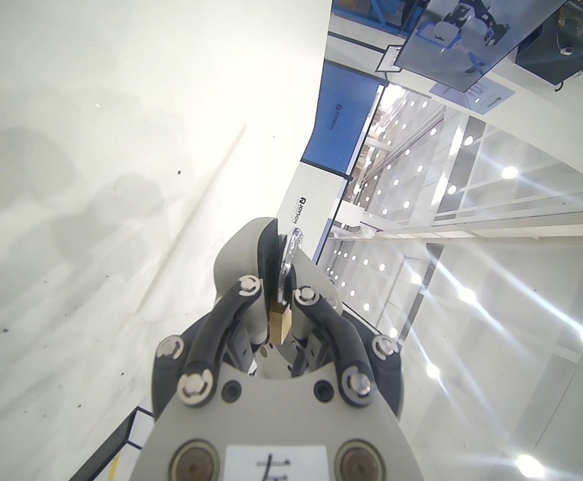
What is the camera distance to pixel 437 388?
498.1cm

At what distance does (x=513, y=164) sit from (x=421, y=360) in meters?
5.188

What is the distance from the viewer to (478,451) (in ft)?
12.581

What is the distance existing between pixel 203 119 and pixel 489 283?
6458 mm

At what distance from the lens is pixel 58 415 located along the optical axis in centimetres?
12.2

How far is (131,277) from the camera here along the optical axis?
0.143 meters

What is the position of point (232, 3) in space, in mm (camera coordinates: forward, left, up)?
(116, 30, 137)

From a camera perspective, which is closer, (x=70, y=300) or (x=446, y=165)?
(x=70, y=300)

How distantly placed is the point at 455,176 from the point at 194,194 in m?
7.446

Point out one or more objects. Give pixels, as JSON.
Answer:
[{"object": "brass lock", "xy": [281, 326]}]

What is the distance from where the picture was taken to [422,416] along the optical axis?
5.101 meters

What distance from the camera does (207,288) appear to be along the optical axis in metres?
0.310

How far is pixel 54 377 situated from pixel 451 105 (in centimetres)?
408.1

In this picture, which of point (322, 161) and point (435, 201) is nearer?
point (322, 161)

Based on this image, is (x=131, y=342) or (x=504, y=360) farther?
(x=504, y=360)

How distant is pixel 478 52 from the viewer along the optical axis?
5.303ft

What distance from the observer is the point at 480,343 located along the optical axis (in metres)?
4.424

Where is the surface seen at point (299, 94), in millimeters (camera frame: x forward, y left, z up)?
(340, -25, 232)
